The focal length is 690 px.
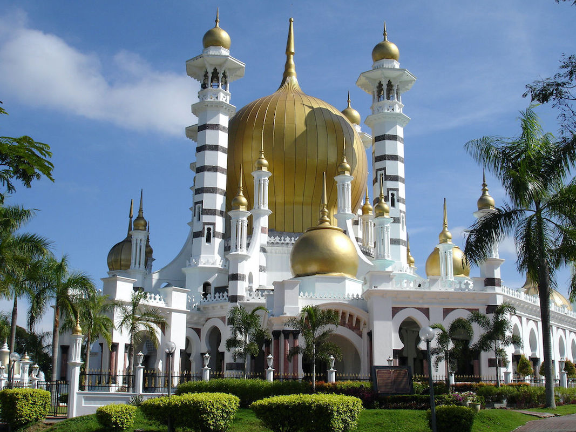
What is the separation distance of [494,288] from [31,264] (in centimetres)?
2090

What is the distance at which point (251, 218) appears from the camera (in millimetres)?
45146

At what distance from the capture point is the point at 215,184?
41975 mm

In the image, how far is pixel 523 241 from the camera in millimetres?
22734

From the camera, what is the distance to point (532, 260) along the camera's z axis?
73.7ft

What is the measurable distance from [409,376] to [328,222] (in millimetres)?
15562

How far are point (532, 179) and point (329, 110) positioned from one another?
26.6 metres

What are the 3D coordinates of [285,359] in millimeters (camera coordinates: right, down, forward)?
(-100, 6679, 32252)

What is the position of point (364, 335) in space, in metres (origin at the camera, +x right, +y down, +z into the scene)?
(3.68, 5.76, 33.44)

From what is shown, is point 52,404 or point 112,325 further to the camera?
point 112,325

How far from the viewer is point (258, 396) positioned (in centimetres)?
2365

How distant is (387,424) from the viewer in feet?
61.8

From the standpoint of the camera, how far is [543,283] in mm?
22604

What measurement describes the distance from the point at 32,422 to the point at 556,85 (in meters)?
17.6

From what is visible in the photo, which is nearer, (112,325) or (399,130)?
(112,325)

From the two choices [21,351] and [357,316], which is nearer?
[357,316]

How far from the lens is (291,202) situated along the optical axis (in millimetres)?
45031

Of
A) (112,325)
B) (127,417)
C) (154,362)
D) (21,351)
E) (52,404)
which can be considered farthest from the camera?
(21,351)

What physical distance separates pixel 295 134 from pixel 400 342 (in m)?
18.3

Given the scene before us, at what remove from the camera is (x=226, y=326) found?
36809mm

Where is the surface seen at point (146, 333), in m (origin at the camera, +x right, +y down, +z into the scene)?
(-6.82, 5.64, 33.31)

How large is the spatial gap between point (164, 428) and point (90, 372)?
1300cm

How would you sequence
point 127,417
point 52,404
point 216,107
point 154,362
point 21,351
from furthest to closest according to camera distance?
point 21,351 → point 216,107 → point 154,362 → point 52,404 → point 127,417
